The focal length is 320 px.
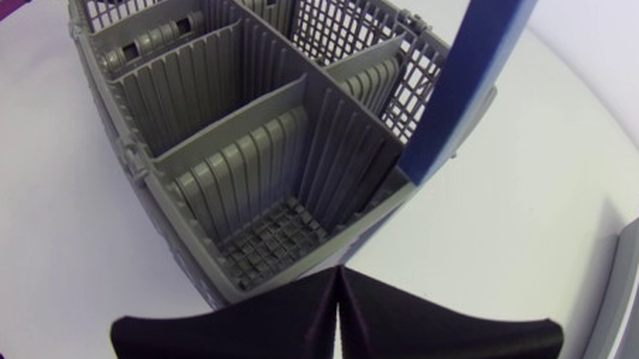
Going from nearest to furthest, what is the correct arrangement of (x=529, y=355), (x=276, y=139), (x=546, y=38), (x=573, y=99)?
(x=529, y=355), (x=276, y=139), (x=573, y=99), (x=546, y=38)

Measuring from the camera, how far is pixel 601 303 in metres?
0.216

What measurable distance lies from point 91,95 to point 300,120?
0.236 m

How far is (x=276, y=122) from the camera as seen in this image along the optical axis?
13.9 cm

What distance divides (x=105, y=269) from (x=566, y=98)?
1.937 feet

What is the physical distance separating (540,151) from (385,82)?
0.818 ft

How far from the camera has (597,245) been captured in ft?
0.825

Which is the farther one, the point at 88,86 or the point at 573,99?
the point at 573,99

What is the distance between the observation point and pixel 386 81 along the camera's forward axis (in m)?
0.170

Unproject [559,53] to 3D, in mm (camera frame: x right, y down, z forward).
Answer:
(450, -248, 452)

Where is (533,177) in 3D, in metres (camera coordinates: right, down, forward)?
(0.219, -0.004, 0.277)

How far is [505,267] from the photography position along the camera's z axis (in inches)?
8.76

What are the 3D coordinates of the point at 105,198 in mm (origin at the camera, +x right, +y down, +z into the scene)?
(-159, 13, 200)

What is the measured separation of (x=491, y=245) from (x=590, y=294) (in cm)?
14.4

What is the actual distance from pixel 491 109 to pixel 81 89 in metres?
0.429

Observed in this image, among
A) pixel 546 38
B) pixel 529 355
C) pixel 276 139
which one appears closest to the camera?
pixel 529 355

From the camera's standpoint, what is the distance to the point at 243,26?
0.154m

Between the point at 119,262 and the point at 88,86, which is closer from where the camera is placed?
the point at 119,262

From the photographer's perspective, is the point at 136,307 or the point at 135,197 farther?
the point at 135,197

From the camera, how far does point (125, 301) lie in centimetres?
17.0

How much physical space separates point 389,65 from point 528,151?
0.227 metres

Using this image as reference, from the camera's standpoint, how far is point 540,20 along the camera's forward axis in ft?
1.469

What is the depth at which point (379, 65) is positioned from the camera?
6.49 inches
